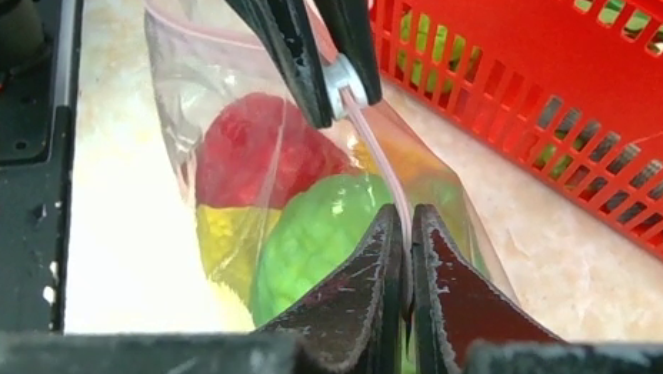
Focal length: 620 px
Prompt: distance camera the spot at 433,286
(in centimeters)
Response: 9.6 cm

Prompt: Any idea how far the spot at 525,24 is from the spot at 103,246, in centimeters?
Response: 31.1 cm

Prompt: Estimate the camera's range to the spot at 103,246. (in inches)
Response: 17.4 in

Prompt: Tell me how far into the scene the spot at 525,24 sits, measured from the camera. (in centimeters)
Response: 35.9 cm

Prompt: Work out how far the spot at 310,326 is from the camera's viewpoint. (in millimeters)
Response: 83 mm

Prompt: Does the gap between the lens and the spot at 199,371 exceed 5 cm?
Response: nope

